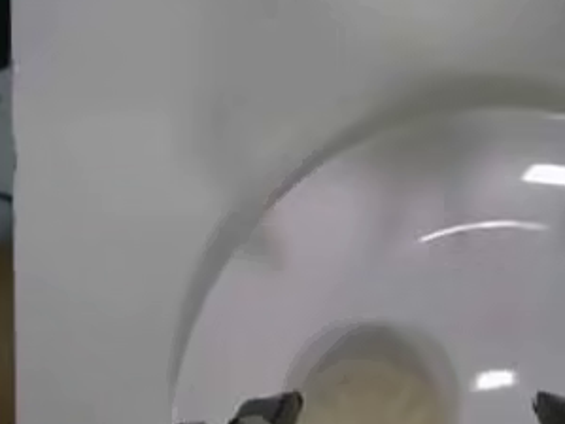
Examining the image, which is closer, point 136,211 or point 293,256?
point 293,256

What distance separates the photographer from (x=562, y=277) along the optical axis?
0.964 feet

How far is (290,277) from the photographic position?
299mm

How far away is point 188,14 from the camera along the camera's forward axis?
336mm

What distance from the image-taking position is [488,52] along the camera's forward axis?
1.028 feet

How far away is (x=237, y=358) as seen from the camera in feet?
0.978

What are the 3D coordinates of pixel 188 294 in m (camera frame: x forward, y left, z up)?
(0.323, 0.046, -0.042)

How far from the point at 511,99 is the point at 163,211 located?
18.4 cm

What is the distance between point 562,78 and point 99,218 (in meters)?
0.245

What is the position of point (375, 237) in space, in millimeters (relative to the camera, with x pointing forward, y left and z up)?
(300, -45, -12)

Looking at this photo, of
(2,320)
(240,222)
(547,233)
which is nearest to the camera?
(547,233)

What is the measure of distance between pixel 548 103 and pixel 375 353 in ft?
0.507

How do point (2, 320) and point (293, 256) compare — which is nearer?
point (293, 256)

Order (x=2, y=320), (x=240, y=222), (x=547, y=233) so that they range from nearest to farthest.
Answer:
(x=547, y=233) < (x=240, y=222) < (x=2, y=320)

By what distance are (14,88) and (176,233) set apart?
109mm

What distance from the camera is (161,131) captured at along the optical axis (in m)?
0.332

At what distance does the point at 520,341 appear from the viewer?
11.64 inches

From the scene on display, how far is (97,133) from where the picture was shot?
337 mm

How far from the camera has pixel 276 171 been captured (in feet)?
1.059

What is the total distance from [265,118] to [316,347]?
117 millimetres

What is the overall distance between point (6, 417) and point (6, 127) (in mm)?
509

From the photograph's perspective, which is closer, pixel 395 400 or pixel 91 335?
pixel 395 400

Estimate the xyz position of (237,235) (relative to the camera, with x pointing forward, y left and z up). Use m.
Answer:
(0.323, 0.021, -0.012)
